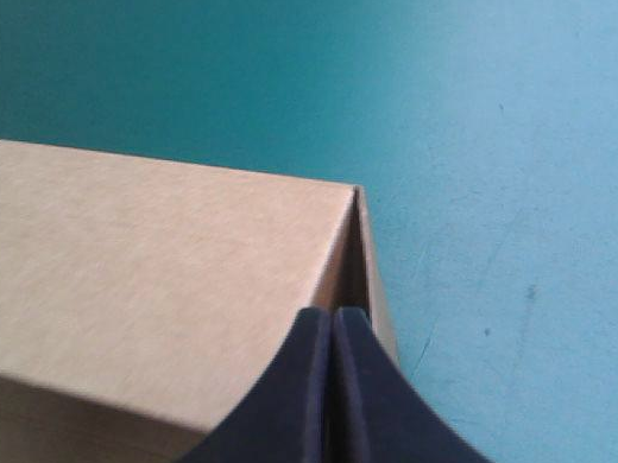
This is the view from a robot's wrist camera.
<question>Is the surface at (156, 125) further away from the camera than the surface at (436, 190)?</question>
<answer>Yep</answer>
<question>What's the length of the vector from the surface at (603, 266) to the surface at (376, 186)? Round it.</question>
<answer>16 cm</answer>
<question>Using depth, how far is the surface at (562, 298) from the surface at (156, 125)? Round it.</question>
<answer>34 cm</answer>
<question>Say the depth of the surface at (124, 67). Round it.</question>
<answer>54 cm</answer>
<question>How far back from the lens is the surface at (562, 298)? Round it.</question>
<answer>37 cm</answer>
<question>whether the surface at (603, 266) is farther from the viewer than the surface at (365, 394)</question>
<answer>Yep</answer>
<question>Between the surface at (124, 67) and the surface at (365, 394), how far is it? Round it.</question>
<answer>51 cm</answer>
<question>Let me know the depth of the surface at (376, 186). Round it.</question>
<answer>43 cm</answer>
